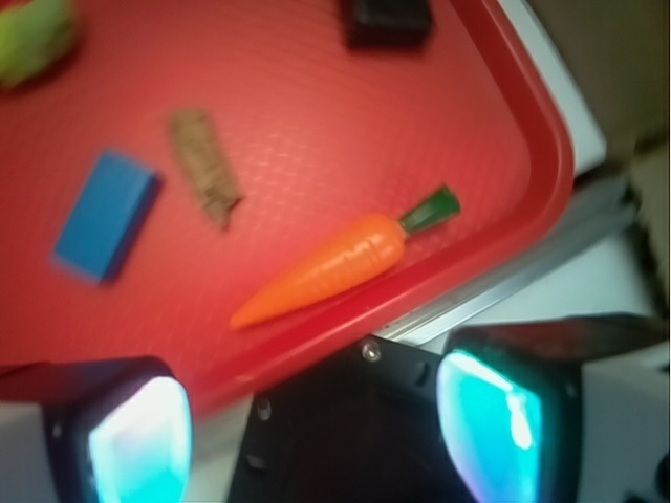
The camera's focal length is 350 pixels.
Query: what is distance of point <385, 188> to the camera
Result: About 19.4 centimetres from the camera.
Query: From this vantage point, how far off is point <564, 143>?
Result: About 19.1 centimetres.
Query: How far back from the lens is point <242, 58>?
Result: Estimated at 19.0 centimetres.
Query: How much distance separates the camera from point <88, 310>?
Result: Somewhere near 17.6 centimetres.
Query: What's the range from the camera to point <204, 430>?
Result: That's 17.7 centimetres.
